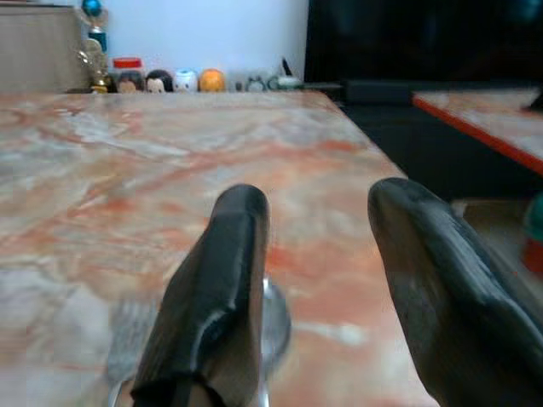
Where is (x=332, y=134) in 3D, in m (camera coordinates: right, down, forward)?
(0.098, -0.111, 0.549)

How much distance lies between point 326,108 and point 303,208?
40.4cm

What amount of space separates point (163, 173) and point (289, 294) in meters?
0.247

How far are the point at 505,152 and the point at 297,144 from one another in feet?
1.054

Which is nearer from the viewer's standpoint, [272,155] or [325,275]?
[325,275]

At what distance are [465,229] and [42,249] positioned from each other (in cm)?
31.9

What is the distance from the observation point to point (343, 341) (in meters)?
0.208

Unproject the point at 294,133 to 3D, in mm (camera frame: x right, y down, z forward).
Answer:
(37, -113, 552)

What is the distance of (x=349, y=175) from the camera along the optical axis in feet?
1.355

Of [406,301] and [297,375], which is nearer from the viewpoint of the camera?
[406,301]

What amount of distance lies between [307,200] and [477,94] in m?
0.702

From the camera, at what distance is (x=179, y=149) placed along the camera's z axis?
0.483 metres

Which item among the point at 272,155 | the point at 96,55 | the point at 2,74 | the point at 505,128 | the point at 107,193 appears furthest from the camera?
the point at 96,55

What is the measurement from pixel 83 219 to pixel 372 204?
306 millimetres

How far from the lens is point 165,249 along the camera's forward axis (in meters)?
0.286

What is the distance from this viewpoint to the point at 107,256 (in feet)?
0.911

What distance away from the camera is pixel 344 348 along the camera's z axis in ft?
0.668

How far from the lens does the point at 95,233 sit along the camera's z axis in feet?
1.000

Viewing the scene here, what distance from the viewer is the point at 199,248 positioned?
7.0 cm

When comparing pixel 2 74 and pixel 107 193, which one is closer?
pixel 107 193

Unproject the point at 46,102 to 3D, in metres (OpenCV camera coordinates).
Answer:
(-0.476, -0.214, 0.723)

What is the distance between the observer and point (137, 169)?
16.76 inches

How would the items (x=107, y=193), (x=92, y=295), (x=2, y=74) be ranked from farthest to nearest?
1. (x=2, y=74)
2. (x=107, y=193)
3. (x=92, y=295)
